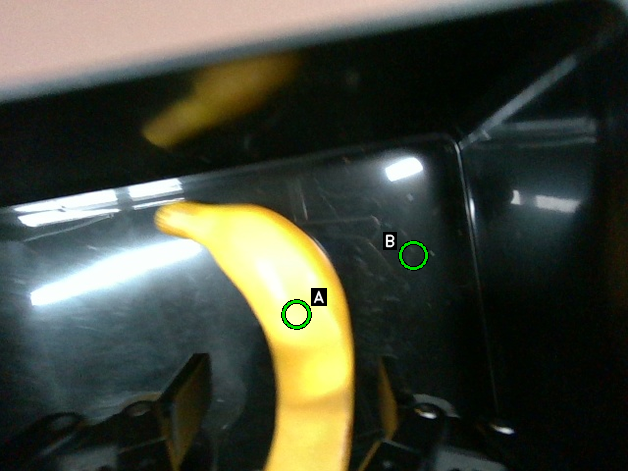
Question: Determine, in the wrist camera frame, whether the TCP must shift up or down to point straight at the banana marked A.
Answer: up

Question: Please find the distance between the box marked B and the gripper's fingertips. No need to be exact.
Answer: roughly 8 cm

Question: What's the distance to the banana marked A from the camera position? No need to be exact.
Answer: roughly 15 cm

